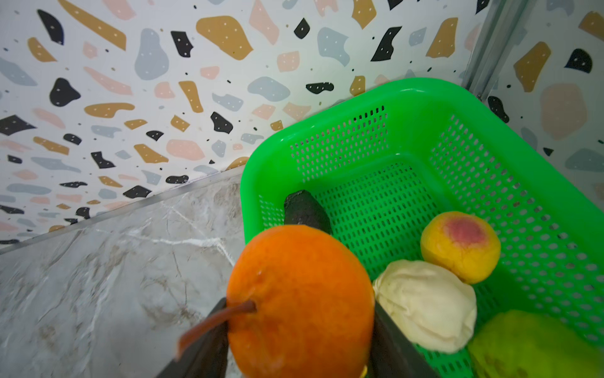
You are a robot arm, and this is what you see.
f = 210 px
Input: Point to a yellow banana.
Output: not found
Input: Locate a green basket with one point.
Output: 343,144
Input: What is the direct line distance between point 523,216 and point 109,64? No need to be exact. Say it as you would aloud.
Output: forty-six centimetres
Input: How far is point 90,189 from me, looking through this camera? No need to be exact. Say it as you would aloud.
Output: forty-three centimetres
